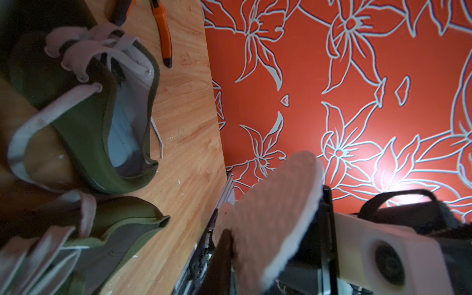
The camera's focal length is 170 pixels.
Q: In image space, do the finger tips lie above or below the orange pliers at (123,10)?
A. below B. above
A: A
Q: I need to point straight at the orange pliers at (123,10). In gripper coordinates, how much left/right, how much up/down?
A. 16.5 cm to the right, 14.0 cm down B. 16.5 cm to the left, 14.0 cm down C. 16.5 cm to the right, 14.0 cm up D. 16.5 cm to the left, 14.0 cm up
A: D
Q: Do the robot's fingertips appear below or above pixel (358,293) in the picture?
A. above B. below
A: A
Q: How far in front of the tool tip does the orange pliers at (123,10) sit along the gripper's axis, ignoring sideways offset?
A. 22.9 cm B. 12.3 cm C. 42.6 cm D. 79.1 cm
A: A
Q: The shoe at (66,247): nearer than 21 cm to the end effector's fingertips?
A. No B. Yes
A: B
